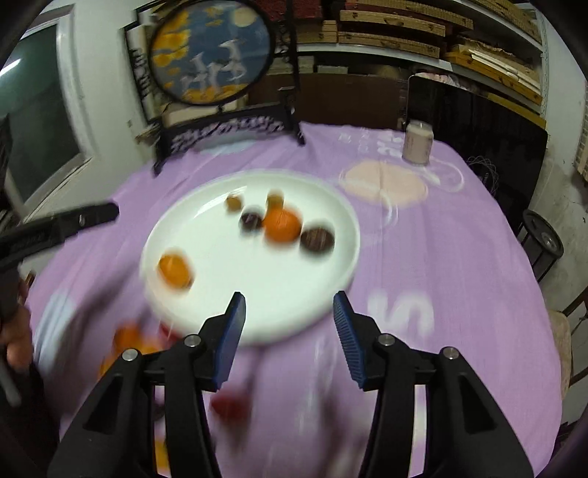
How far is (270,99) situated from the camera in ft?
3.523

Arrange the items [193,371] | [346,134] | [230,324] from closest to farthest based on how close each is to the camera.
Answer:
[193,371] → [230,324] → [346,134]

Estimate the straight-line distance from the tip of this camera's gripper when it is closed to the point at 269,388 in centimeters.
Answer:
9.5

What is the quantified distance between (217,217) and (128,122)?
1.355 m

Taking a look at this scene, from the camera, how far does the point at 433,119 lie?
0.821 m

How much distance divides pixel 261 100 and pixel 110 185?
1040 mm

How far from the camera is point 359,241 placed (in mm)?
223

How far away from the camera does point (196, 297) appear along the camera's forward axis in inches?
8.63

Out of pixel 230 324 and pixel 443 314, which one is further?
pixel 443 314

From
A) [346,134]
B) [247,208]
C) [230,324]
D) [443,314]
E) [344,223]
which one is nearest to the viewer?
[230,324]

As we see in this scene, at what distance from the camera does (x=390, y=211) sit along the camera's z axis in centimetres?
30.7

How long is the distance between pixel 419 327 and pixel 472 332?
6.7 cm

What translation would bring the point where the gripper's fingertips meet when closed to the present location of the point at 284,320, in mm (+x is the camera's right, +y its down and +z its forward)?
(-7, 30, 50)

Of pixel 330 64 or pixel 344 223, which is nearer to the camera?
pixel 344 223

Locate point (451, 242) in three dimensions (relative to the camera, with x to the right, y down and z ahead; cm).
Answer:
(21.9, 0.3, 25.2)

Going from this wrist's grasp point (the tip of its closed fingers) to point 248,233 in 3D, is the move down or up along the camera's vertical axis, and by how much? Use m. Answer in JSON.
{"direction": "up", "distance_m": 0.045}

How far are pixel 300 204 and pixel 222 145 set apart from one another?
0.373 metres

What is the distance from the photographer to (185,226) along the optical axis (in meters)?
0.294

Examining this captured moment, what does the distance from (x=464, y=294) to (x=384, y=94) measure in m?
1.084

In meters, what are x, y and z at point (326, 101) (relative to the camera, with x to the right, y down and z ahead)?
(0.180, -0.713, 0.999)

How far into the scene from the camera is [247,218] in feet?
0.886

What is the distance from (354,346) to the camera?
7.9 cm

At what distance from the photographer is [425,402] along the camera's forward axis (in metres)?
0.129

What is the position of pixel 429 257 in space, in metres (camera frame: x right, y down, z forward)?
(0.169, 0.022, 0.240)

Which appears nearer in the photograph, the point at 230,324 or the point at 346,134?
the point at 230,324

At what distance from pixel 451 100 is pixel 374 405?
3.973 feet

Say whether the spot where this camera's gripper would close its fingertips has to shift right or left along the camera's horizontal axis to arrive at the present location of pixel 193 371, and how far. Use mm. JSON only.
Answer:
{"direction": "left", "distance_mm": 34}
